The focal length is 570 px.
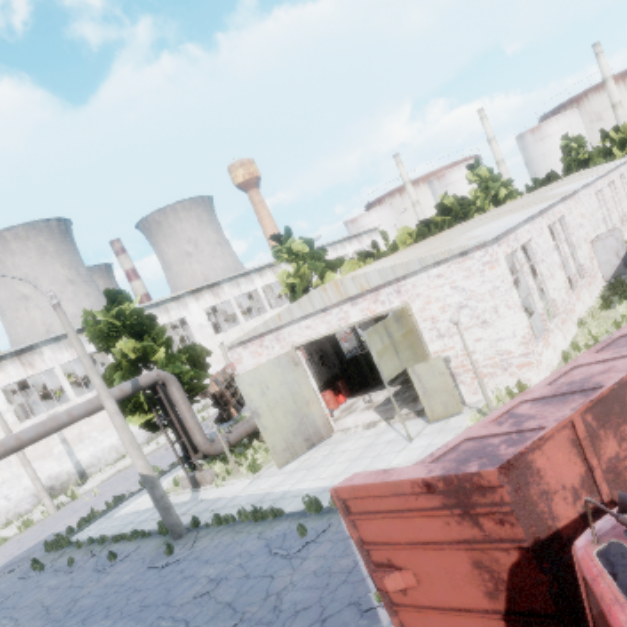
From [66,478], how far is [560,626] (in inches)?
1552

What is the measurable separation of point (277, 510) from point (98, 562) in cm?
820

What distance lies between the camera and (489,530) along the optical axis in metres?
6.44

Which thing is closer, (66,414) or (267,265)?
(66,414)

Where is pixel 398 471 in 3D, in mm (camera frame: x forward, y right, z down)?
(7358, 1161, 2132)

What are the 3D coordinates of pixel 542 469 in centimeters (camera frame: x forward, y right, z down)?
(639, 276, 188)

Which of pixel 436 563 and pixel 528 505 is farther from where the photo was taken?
pixel 436 563

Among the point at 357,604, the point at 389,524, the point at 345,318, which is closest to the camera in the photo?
the point at 389,524

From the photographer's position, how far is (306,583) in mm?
12184

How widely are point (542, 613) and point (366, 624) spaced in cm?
422

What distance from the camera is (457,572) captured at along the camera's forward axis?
698 centimetres

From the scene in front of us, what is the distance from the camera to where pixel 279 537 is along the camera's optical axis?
15247mm

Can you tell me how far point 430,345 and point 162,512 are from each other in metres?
10.6

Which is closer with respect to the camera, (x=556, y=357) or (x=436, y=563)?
(x=436, y=563)

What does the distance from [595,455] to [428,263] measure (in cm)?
1209

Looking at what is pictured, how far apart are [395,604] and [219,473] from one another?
61.3 ft

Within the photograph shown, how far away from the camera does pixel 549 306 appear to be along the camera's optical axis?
21054mm

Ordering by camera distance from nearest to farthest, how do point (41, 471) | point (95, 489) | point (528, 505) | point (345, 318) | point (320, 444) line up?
point (528, 505)
point (345, 318)
point (320, 444)
point (95, 489)
point (41, 471)

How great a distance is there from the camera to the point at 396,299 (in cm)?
1965

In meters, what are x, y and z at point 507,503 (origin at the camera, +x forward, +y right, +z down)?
(6.16, 2.24, 2.20)

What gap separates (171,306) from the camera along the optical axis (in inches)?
1989

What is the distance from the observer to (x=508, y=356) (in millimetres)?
17847

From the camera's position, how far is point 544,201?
2642 cm
